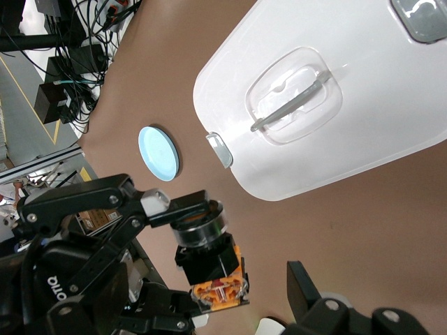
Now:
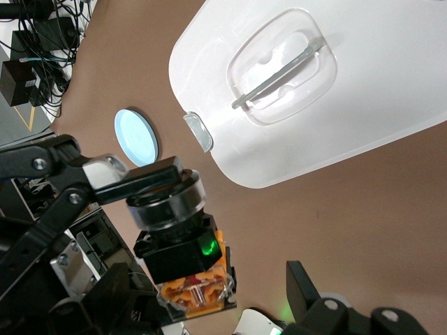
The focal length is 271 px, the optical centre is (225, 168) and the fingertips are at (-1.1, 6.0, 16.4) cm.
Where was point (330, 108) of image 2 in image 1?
[337, 130]
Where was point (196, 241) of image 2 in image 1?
[221, 255]
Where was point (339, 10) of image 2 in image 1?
[342, 50]
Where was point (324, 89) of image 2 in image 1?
[332, 114]
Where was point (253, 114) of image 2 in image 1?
[269, 135]
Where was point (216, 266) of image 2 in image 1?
[234, 273]
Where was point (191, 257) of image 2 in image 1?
[216, 267]
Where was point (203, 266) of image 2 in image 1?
[225, 273]
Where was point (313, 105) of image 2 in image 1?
[323, 127]
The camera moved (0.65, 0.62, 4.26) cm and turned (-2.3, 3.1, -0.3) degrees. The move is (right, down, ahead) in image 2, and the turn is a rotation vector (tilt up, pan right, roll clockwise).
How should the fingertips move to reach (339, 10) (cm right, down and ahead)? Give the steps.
Same point in image 1: (342, 50)
Lens distortion: small
Corrected for the turn = (342, 50) rotated by (2.3, -3.1, 0.3) degrees = (328, 40)
Disparity in y = 40 - 10 = 30 px
Pixels from centre = 40 - 168 = -128 px
Depth = (focal length · move down - pixels from centre · move ahead) / disparity = (271 · 0.62 - (-128) · 4.26) / 30 = (168.02 - (-545.28)) / 30 = 713.3 / 30 = 23.8 cm
Right of the camera ≈ 10.1 cm
Down from the camera ≈ -14.0 cm
Offset = (right, down, depth) - fingertips = (10.1, -14.0, 23.8) - (-1.1, 6.0, 16.4) = (11.2, -20.0, 7.4) cm
Between the fingers? no
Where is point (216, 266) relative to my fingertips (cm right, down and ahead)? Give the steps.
Same point in image 1: (234, 273)
Lens distortion: small
Corrected for the turn = (234, 273) rotated by (2.3, -3.1, 0.3) degrees = (219, 261)
Disparity in y = 261 - 266 = -5 px, too small to triangulate
Depth by eye ≈ 18.0 cm
Right of the camera = (x - centre x) · depth / focal length = (216 - 225) · 18.0 / 271 = -0.6 cm
Down from the camera = (y - centre y) · depth / focal length = (266 - 168) · 18.0 / 271 = 6.5 cm
Offset = (right, down, depth) - fingertips = (-0.6, 6.5, 18.0) - (-1.1, 6.0, 16.4) = (0.5, 0.5, 1.6) cm
Between the fingers? no
